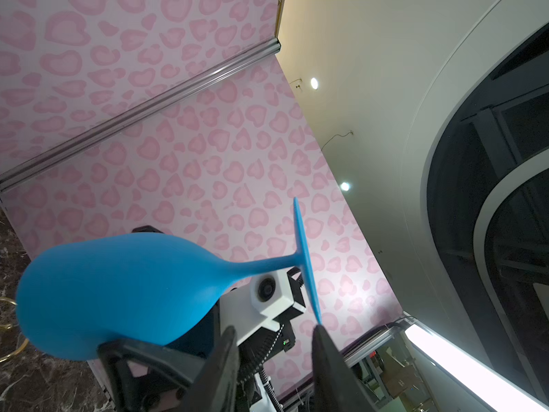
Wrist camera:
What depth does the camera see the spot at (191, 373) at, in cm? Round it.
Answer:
Maybe 16 cm.
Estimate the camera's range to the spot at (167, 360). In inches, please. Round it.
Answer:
About 6 in from the camera.
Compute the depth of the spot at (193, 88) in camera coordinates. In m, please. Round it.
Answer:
Approximately 0.75 m.
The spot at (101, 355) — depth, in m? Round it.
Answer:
It's 0.13 m away.
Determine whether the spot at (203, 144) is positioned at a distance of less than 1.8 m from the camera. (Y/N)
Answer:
Y.
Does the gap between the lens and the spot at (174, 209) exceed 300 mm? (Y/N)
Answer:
Y.
